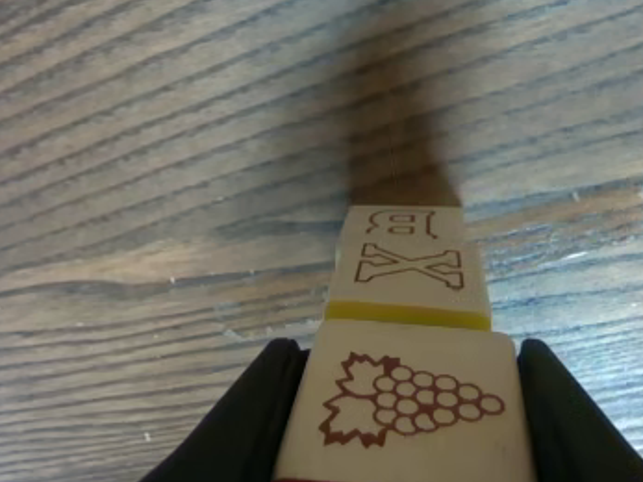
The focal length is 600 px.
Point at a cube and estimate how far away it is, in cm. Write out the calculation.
Position in the image: (408, 414)
Endpoints: (293, 407), (521, 407)
Span in the image = 521 − 293 = 228 px
True span ≈ 3.0 cm
Distance from the camera = focal length × true span ÷ span in the image = 600 × 3.0 ÷ 228 = 7.9 cm
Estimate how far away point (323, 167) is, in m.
0.162
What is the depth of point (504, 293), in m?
0.169
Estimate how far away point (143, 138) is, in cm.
16.3
